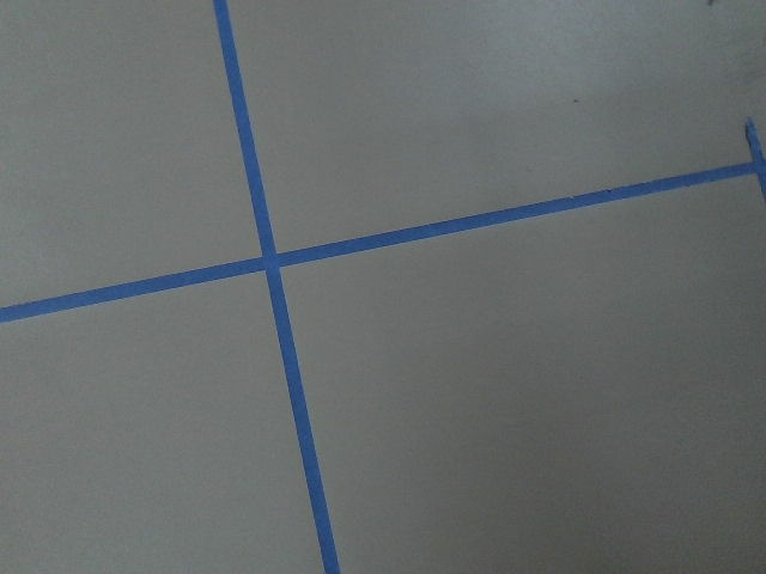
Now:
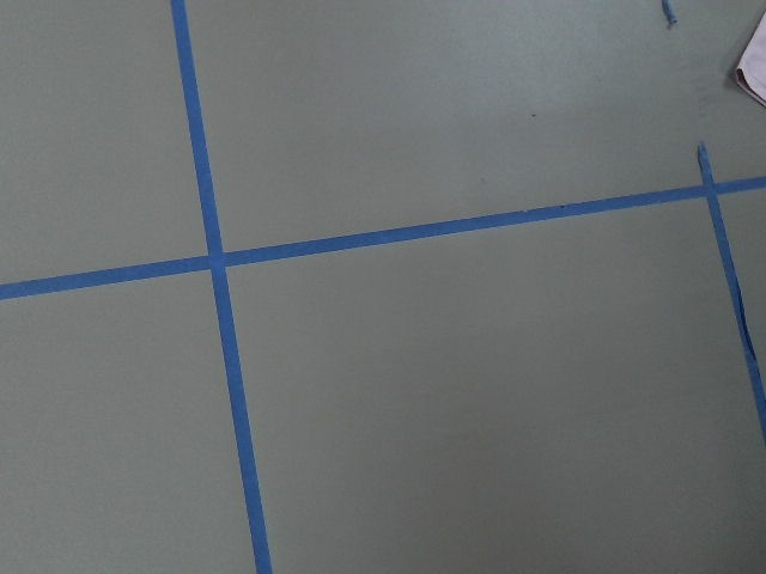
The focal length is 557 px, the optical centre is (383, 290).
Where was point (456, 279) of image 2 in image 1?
[506, 269]
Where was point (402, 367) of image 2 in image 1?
[456, 359]
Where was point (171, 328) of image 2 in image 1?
[231, 329]
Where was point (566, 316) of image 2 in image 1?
[619, 301]
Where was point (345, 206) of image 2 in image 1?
[392, 201]
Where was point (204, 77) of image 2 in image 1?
[249, 82]
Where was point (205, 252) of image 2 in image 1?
[259, 254]
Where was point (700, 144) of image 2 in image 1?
[748, 120]
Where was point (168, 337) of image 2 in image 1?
[228, 338]
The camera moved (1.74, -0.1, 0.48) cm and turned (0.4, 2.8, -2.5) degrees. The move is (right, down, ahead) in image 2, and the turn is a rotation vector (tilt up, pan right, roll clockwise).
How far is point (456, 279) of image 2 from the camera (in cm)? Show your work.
Same point in image 1: (506, 269)
Lens distortion: small
Corrected for the turn = (506, 269) rotated by (-0.4, -2.8, 2.5) degrees = (478, 278)
Shift in x = 478 - 456 = 22 px
Pixels from centre = 478 - 383 = 95 px
Depth = (focal length × move right - pixels from centre × move ahead) / shift = (557 × 1.74 - 95 × 0.48) / 22 = (969.18 - 45.6) / 22 = 923.58 / 22 = 42.0 cm
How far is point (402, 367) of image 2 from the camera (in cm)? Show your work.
Same point in image 1: (456, 359)
Lens distortion: small
Corrected for the turn = (456, 359) rotated by (-0.4, -2.8, 2.5) degrees = (425, 365)
Shift in x = 425 - 402 = 23 px
Pixels from centre = 425 - 383 = 42 px
Depth = (focal length × move right - pixels from centre × move ahead) / shift = (557 × 1.74 - 42 × 0.48) / 23 = (969.18 - 20.16) / 23 = 949.02 / 23 = 41.3 cm
